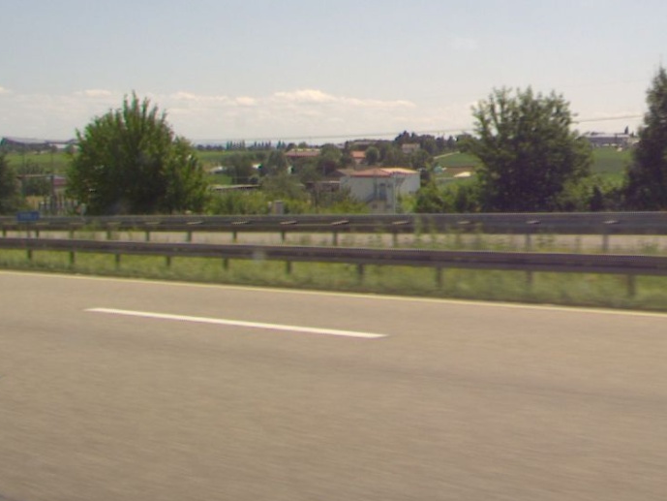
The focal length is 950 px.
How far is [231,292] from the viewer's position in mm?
18405

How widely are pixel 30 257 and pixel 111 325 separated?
47.2 ft

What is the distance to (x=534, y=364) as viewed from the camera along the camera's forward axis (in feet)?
30.1

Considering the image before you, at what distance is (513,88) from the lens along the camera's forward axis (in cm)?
3959

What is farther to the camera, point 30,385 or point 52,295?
point 52,295

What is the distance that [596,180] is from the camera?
117 ft

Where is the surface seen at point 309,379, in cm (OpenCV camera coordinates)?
(-18, 109, 872)

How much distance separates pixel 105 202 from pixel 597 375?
5639 centimetres

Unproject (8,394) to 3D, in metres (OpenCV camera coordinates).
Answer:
(-2.55, 1.11, 8.63)

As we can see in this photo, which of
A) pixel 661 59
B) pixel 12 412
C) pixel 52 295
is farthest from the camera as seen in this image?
pixel 661 59

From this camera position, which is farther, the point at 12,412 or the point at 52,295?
the point at 52,295

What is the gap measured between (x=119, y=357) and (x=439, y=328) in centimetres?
378

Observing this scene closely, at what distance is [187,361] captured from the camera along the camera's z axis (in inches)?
394

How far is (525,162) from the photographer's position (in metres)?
39.2

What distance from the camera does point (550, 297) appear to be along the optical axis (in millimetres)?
14978

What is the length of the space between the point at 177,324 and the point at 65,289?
6.98 metres

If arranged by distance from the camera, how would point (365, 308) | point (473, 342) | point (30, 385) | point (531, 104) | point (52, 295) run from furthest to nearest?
point (531, 104)
point (52, 295)
point (365, 308)
point (473, 342)
point (30, 385)

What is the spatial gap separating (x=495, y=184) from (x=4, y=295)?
25748 millimetres

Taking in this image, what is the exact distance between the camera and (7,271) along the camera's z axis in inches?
992

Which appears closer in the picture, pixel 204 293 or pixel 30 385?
pixel 30 385

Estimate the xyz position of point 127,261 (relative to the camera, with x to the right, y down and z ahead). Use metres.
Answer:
(-4.92, 0.21, 25.51)

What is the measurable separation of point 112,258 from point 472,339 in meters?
18.2

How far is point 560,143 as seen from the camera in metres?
38.5
